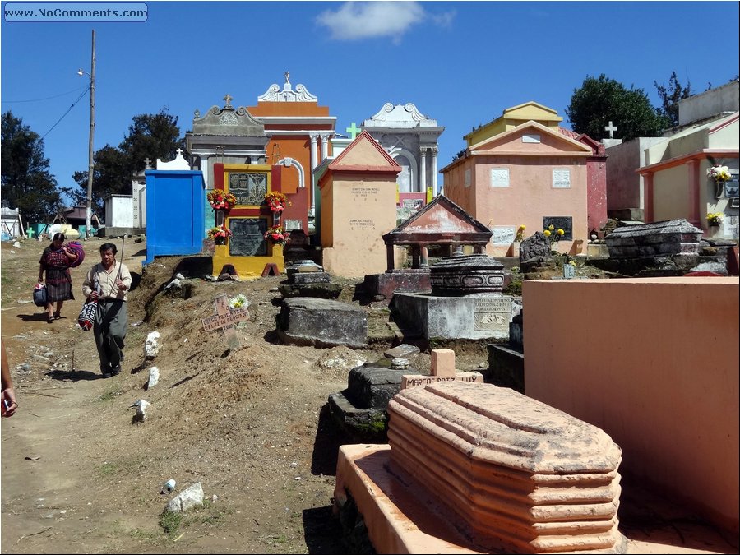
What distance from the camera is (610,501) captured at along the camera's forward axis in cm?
242

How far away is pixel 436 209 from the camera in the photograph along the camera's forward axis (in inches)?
436

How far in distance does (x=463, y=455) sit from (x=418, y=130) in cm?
2390

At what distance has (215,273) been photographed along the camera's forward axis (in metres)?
12.6

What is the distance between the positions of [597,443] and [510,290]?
8012 mm

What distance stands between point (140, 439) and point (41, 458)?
756 mm

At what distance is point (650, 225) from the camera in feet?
40.4

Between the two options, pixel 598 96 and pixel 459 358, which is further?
pixel 598 96

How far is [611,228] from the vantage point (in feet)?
63.4

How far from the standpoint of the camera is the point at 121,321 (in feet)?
26.6

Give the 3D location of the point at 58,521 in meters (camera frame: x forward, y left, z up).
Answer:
(3.89, 1.83, -1.44)

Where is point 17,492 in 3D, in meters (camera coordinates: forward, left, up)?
(4.50, 2.40, -1.47)

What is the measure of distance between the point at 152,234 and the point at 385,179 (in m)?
5.74

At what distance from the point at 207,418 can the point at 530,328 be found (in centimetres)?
284

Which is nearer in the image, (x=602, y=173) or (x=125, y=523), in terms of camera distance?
(x=125, y=523)

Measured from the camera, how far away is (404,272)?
10422 millimetres

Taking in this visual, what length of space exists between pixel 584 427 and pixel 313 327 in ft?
18.1

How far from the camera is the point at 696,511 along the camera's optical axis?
2.81 meters

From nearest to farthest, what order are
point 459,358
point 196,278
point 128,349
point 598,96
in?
point 459,358 → point 128,349 → point 196,278 → point 598,96

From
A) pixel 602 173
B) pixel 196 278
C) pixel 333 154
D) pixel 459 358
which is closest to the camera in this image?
pixel 459 358

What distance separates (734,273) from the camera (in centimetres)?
518

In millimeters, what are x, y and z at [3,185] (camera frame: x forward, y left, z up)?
(42969, 23853, 5997)

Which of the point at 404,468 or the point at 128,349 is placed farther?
the point at 128,349
